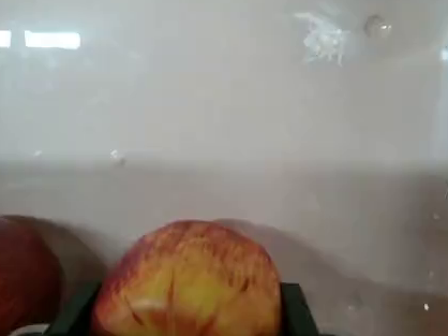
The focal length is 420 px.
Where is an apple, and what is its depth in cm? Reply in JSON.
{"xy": [185, 316], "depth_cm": 11.5}
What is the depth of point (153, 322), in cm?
11.5
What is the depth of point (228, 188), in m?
0.17
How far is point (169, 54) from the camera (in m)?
0.17
